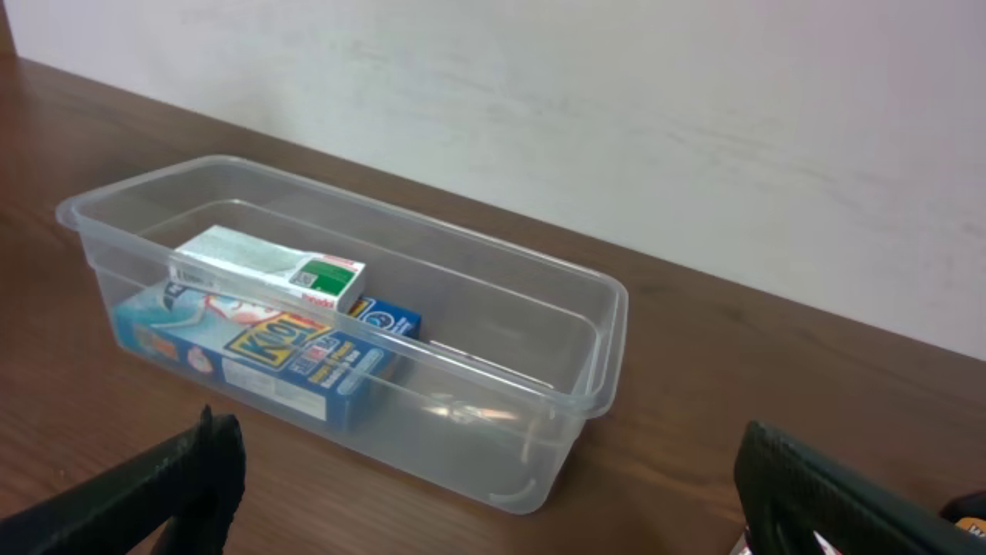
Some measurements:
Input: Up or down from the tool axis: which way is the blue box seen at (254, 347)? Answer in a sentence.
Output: Shift down.
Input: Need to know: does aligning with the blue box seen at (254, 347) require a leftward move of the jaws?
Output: Yep
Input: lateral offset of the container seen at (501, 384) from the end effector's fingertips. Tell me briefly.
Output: Maybe 0.2 inches right.
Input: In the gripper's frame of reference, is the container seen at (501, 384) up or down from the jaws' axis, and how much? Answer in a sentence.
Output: You'd move 2.6 inches down.
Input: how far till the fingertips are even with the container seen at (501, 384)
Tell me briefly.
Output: About 4.4 inches.
